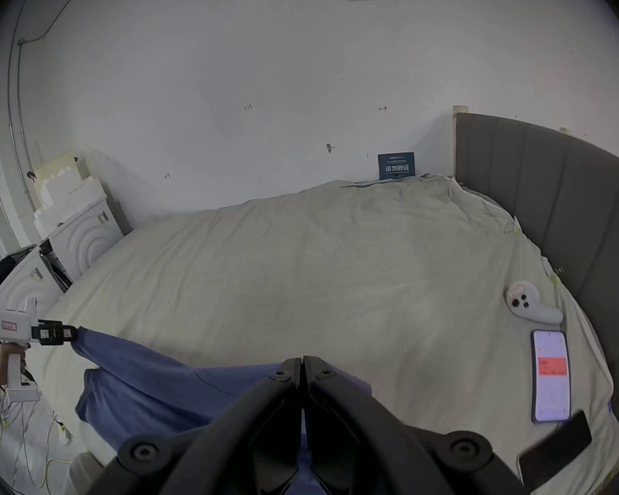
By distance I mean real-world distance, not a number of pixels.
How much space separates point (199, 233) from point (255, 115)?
612 millimetres

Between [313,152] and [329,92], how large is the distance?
0.969ft

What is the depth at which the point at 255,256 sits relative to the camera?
2.024 ft

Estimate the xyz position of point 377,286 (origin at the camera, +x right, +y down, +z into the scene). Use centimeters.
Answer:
(13.4, 7.5, 42.6)

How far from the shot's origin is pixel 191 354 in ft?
1.226

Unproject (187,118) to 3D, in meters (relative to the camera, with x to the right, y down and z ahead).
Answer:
(-0.645, -0.703, 0.971)

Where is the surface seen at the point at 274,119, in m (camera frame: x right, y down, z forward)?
(-0.164, -0.608, 0.951)

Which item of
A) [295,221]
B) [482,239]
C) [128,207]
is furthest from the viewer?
[128,207]

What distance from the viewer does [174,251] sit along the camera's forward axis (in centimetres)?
77.9

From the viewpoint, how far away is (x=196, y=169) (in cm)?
113.5

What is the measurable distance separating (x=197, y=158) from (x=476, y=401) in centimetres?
142.5

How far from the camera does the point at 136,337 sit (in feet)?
1.400

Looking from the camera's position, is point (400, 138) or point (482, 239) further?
point (400, 138)

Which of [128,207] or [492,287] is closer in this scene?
[492,287]

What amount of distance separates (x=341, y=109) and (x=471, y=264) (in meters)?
0.843

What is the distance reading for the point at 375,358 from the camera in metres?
0.306

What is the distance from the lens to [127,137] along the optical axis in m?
1.039

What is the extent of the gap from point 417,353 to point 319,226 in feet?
1.544

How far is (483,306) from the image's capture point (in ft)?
1.024

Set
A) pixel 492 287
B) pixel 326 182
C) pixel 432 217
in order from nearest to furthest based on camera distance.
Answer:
pixel 492 287 < pixel 432 217 < pixel 326 182

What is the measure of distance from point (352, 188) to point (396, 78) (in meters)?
0.561

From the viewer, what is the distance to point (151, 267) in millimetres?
712

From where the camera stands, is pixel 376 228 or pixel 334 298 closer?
pixel 334 298
